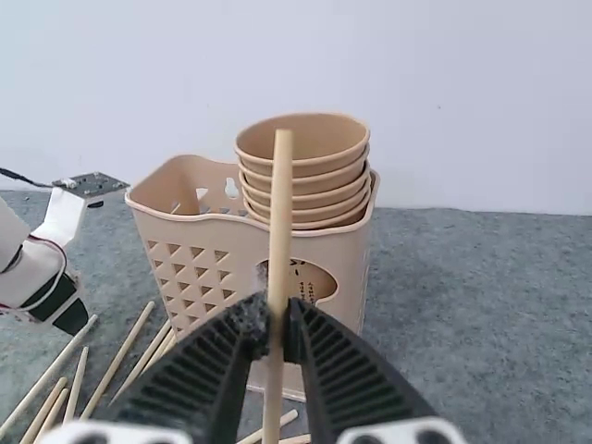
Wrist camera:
depth check: the point at column 105, row 288 vs the point at column 49, row 43, which is farther
Use a full sentence. Answer: Out of the point at column 105, row 288 and the point at column 49, row 43, the one further from the camera is the point at column 49, row 43.
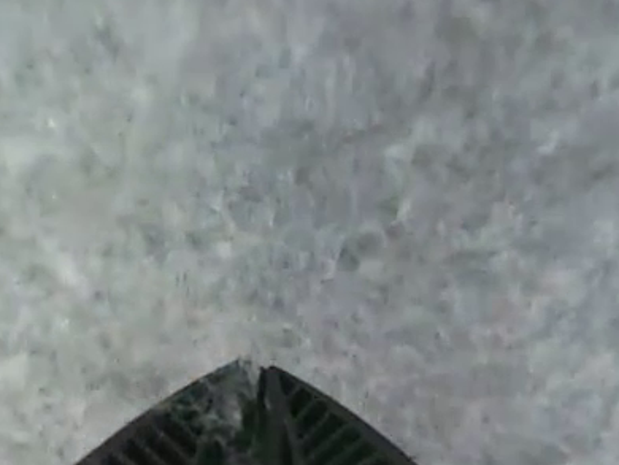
depth check: the point at column 237, row 462 vs the point at column 196, row 368, which is farther
Use a full sentence. Answer: Out of the point at column 237, row 462 and the point at column 196, row 368, the one further from the camera is the point at column 196, row 368.
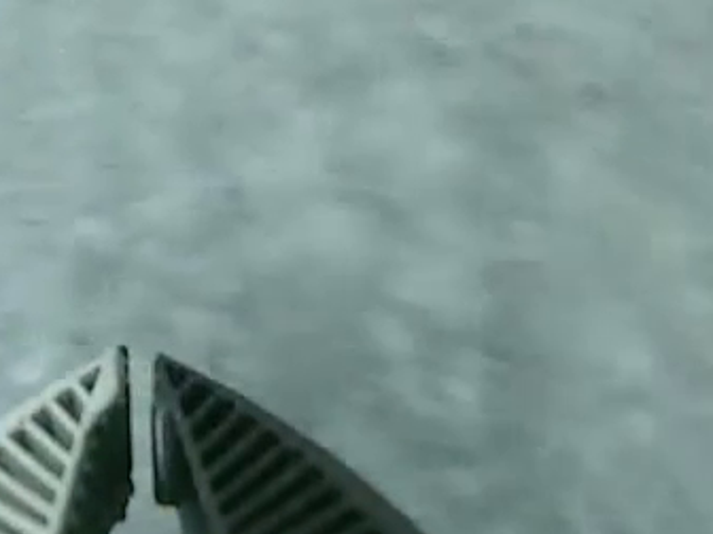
depth check: the point at column 221, row 410 vs the point at column 56, row 293, which is farther
Use a full sentence. Answer: Out of the point at column 221, row 410 and the point at column 56, row 293, the one further from the camera is the point at column 56, row 293.
